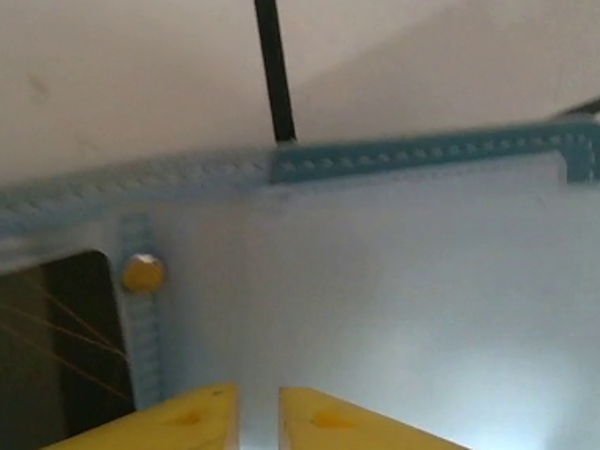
distance camera to pixel [474, 241] ... 130 mm
depth gap pixel [393, 255] vs pixel [309, 5] ... 21 mm
deeper object, pixel [515, 122] vs the brass stud at [143, 273] ... pixel [515, 122]
camera depth of pixel [70, 430] ... 81 mm
Euclidean the brass stud at [143, 273]–pixel [70, 430] ... 23 mm
depth at pixel [91, 111] ... 82 mm
pixel [442, 130] observed depth ... 120 mm
distance from pixel [474, 241] to pixel [91, 111] ... 81 mm
